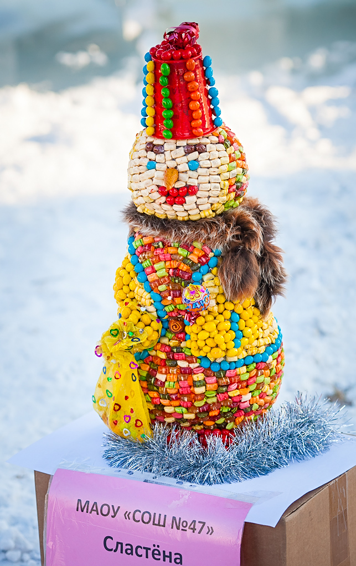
Input: Camera distance of the candy snowman sculpture at (191, 265)?
Output: approx. 1.37 m
Input: What's the z-distance of the yellow candy bag at (122, 381) from the camera?
Output: approx. 1.38 m
Input: How far from the camera would you say the red candy hat at (180, 87) is?
Output: approx. 1.33 m
Input: Estimate depth: the silver tinsel garland at (244, 449).
Output: approx. 1.38 m
Input: Quick one: depth of the point at (144, 464)?
Output: approx. 1.38 m
Input: What's the distance to the point at (307, 452) from the camera position?
Output: approx. 1.41 m
Input: How far is the yellow candy bag at (122, 381) located from the candy snowman sculpture at (191, 265)?
Output: approx. 0.20 m
Input: Tell me if the point at (229, 423) is nearer to the camera than 3 m. Reply YES or NO.
Output: YES
